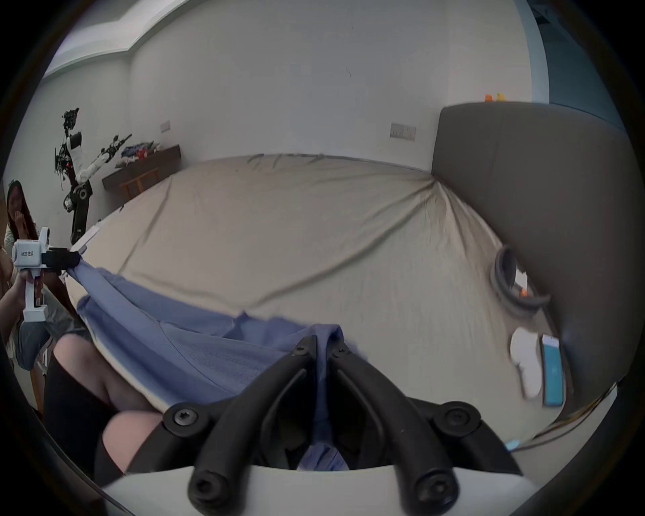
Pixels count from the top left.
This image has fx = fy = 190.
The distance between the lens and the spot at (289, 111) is 1095 millimeters.
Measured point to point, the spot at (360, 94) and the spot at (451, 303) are 1343 millimeters apart.
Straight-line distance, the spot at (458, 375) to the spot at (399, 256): 266 millimeters.
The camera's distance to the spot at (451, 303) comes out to 292 millimeters.
